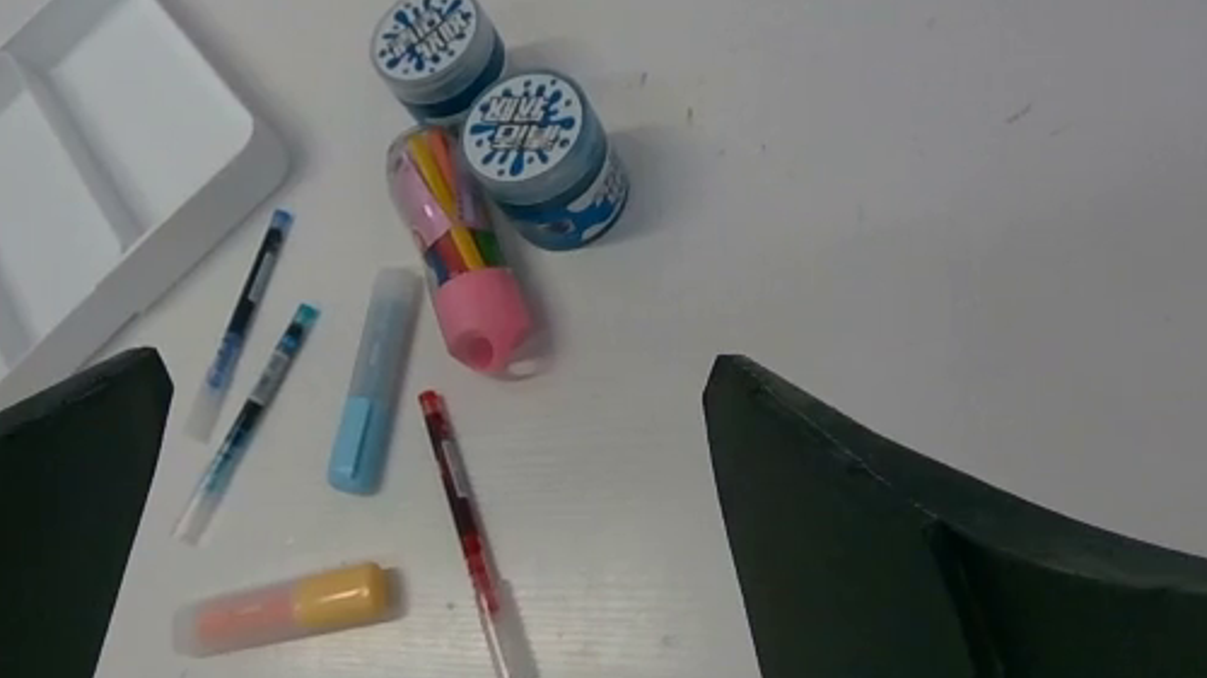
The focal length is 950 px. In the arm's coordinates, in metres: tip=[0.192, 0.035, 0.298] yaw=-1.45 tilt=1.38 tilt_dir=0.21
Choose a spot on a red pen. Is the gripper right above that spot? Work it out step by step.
Red pen: at (491, 592)
Spot straight below the gripper: (747, 608)
Offset right in the picture ≈ -0.108 m
Offset up in the picture ≈ 0.012 m
Picture right, in the arm's axes = (cos(yaw), sin(yaw)) = (cos(-1.45), sin(-1.45)) = (0.121, -0.993)
Picture up, in the arm's axes = (-sin(yaw), cos(yaw)) = (0.993, 0.121)
Move = offset right × picture right + offset up × picture up = -0.108 × (0.121, -0.993) + 0.012 × (0.993, 0.121) = (-0.001, 0.109) m
Target = tip + move = (0.192, 0.035) + (-0.001, 0.109) = (0.191, 0.144) m
Distance to move = √((-0.001)² + 0.109²) = 0.109 m
Lined up (within 0.02 m)? 0.109 ≥ 0.02, so no
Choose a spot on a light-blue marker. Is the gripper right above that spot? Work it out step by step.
Light-blue marker: at (213, 483)
Spot straight below the gripper: (747, 608)
Offset right in the picture ≈ -0.267 m
Offset up in the picture ≈ 0.076 m
Picture right, in the arm's axes = (cos(yaw), sin(yaw)) = (cos(-1.45), sin(-1.45)) = (0.121, -0.993)
Picture up, in the arm's axes = (-sin(yaw), cos(yaw)) = (0.993, 0.121)
Move = offset right × picture right + offset up × picture up = -0.267 × (0.121, -0.993) + 0.076 × (0.993, 0.121) = (0.043, 0.274) m
Target = tip + move = (0.192, 0.035) + (0.043, 0.274) = (0.235, 0.309) m
Distance to move = √(0.043² + 0.274²) = 0.277 m
Lined up (within 0.02 m)? 0.277 ≥ 0.02, so no
